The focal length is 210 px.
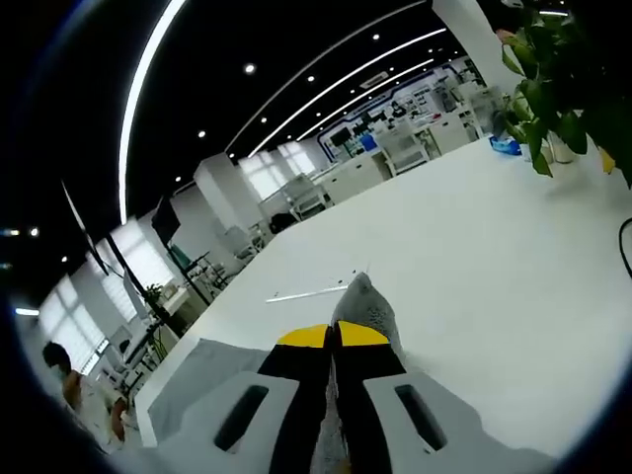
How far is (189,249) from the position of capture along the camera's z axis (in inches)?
157.87

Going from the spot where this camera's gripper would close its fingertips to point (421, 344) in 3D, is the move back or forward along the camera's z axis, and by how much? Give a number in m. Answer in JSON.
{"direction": "forward", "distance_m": 0.059}

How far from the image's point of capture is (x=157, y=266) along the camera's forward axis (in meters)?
3.385

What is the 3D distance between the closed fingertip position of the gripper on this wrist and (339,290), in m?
0.254

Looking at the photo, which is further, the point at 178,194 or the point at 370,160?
the point at 178,194

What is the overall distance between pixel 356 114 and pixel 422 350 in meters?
6.273

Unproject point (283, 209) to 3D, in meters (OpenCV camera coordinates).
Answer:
(-0.636, -0.296, 3.037)

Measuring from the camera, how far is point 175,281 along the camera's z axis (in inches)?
140.96

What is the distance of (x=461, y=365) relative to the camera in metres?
0.134

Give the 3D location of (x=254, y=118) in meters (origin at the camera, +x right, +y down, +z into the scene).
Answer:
(-1.611, -2.457, 3.967)

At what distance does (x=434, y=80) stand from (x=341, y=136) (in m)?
3.442

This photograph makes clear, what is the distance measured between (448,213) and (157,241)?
5.177m

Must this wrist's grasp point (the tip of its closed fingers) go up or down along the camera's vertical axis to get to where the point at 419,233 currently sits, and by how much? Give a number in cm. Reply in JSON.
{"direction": "up", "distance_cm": 4.8}

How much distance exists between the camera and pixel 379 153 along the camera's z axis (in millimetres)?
2550

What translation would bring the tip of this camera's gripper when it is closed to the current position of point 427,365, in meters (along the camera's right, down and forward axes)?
(0.088, 0.081, 0.031)

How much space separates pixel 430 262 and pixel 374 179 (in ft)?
7.738

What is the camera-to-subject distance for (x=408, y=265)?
0.321 meters

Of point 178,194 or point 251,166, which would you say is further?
point 251,166

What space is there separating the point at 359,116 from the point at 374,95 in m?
0.828

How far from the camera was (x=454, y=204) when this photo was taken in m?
0.380

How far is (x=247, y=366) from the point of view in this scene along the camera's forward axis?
29.8 cm

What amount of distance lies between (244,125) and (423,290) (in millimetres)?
4845

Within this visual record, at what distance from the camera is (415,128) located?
2139 millimetres

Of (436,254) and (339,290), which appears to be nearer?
(436,254)

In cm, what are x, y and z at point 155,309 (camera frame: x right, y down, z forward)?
(-82.3, 38.3, 69.4)

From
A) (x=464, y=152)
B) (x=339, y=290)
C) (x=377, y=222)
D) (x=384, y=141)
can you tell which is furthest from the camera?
(x=384, y=141)

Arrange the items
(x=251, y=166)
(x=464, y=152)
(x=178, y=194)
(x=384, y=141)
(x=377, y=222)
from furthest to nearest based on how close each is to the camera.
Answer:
1. (x=251, y=166)
2. (x=178, y=194)
3. (x=384, y=141)
4. (x=464, y=152)
5. (x=377, y=222)
